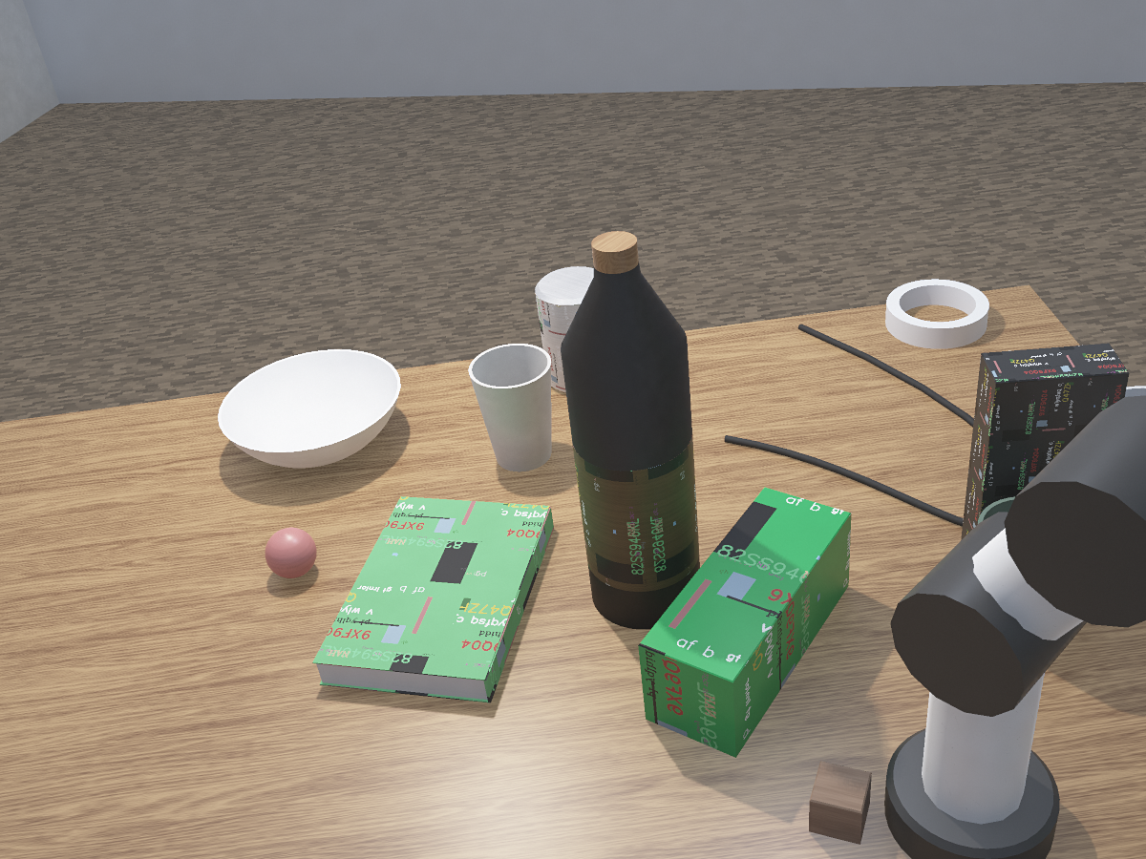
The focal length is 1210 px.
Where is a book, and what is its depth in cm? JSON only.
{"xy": [438, 599], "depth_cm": 94.9}
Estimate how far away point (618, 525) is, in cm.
87.7
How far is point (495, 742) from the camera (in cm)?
85.8
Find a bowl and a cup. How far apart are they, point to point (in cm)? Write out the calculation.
Bowl: at (310, 408), depth ≈ 122.8 cm
Cup: at (515, 406), depth ≈ 106.4 cm
Offset across the image ≈ 21.6 cm
Depth offset = 122.8 - 106.4 = 16.4 cm
Straight-line distance = sqrt(offset across the image^2 + depth offset^2) = sqrt(21.6^2 + 16.4^2) = 27.1 cm
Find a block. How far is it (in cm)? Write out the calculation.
Pixel: (839, 802)
Edge pixels: (831, 836), (847, 768)
Size in pixels = sqrt((847 - 831)^2 + (836 - 768)^2) = 70 px
Real size ≈ 4.4 cm
Distance = focal length * real size / size in pixels = 1210 * 4.4 / 70 = 76.1 cm
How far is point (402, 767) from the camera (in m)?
0.848
